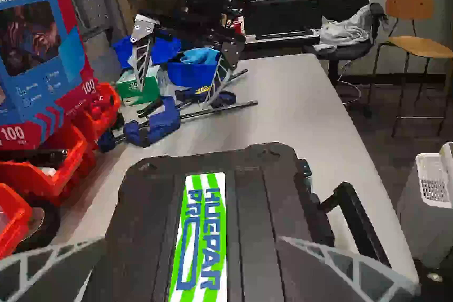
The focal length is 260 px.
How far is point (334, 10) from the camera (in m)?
1.663
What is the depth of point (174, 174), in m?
0.294
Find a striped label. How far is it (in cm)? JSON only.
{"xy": [197, 291], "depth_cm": 18.5}
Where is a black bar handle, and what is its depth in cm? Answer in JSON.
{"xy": [343, 198], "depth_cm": 24.5}
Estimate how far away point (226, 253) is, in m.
0.205
